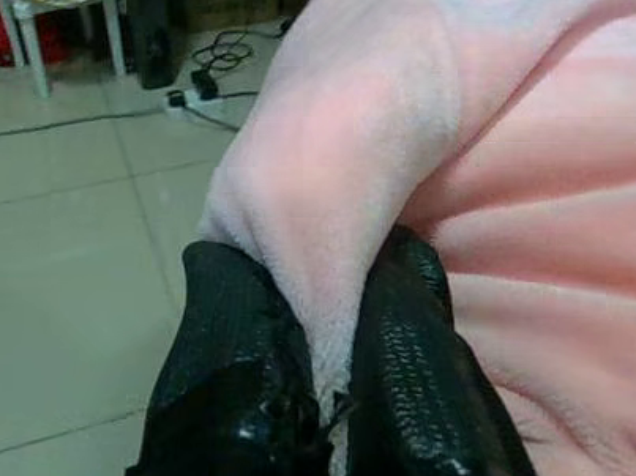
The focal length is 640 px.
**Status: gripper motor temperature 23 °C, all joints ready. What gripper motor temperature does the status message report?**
The gripper motor temperature is 23 °C.

**How far back from the lens is the spot at (556, 29)? (Unit: cm) Round it.**
10cm

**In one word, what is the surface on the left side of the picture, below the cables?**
Floor

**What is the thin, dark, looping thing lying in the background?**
It is an electrical cable.

**Find the depth of the spot at (325, 393). (Unit: cm) Round it.**
7cm

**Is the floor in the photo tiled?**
Yes, it is.

**What depth does the camera see the point at (535, 159) at? (Unit: cm) Round it.**
10cm

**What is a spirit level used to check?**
Whether a surface is level

**I'm trying to tell which is farther from the camera, the spot at (275, 229) or the spot at (16, 30).**
the spot at (16, 30)

